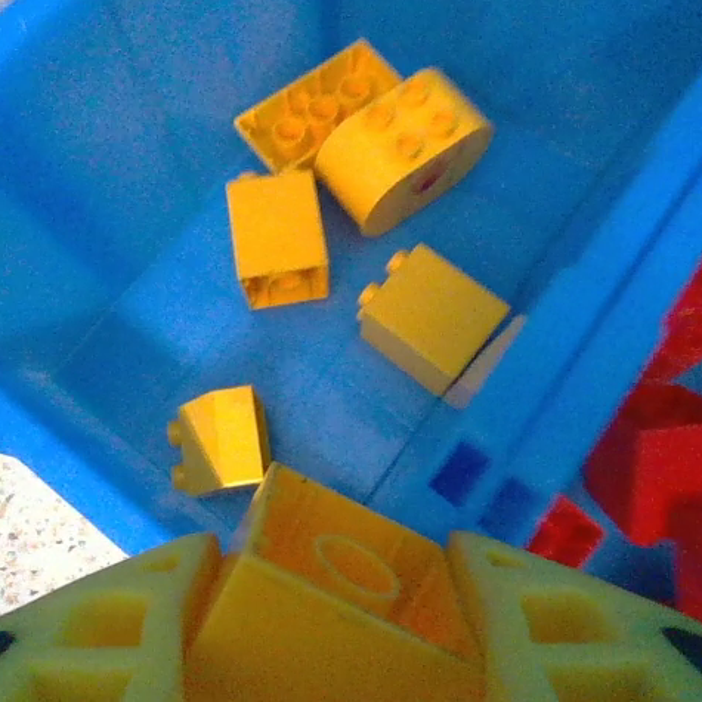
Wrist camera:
**Question:** Is a rightward move in the image the correct choice for getting from the red lego at (668, 454) to the small cube at (432, 317)?
**Answer:** no

**Question:** If you covered the half of the photo that doesn't show the red lego at (668, 454), which half would stay visible, left or right?
**Answer:** right

